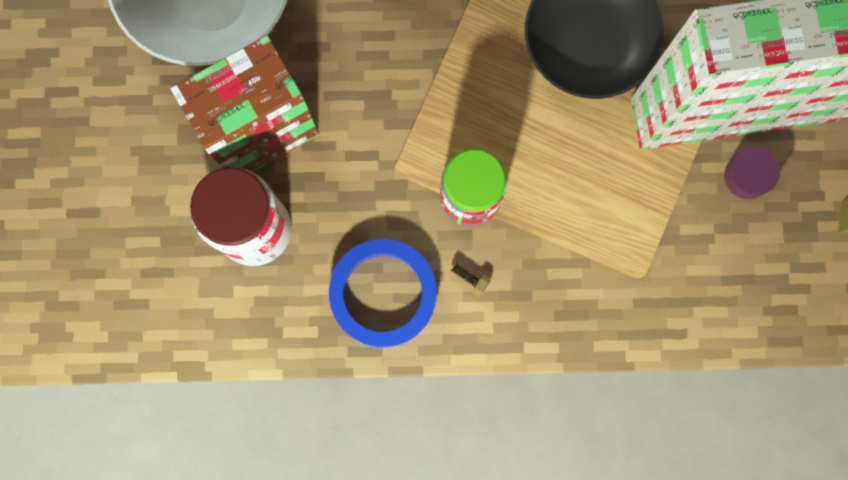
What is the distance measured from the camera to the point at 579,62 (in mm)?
1131

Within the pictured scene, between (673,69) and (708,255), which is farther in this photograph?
(708,255)

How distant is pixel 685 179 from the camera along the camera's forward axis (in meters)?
1.12

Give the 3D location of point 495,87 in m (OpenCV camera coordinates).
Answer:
(0.072, -0.153, 1.132)

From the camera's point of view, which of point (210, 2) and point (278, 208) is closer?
point (278, 208)

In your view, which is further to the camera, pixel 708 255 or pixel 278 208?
pixel 708 255

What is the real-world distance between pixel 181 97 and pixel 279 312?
0.25 metres

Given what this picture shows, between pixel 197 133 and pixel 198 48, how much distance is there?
0.629 ft

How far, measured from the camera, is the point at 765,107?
3.302 ft

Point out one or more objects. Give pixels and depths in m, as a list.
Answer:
- jar (240, 216): 0.968 m
- box (246, 108): 0.968 m

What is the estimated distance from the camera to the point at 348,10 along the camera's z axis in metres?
1.15

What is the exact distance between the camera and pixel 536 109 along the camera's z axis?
112.9 cm

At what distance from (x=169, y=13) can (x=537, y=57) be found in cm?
37.3

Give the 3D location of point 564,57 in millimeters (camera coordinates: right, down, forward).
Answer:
(141, -183, 1132)

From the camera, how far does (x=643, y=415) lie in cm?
184.5

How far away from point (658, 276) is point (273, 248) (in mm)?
376

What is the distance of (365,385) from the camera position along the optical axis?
6.074 feet

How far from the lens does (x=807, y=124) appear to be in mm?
1122
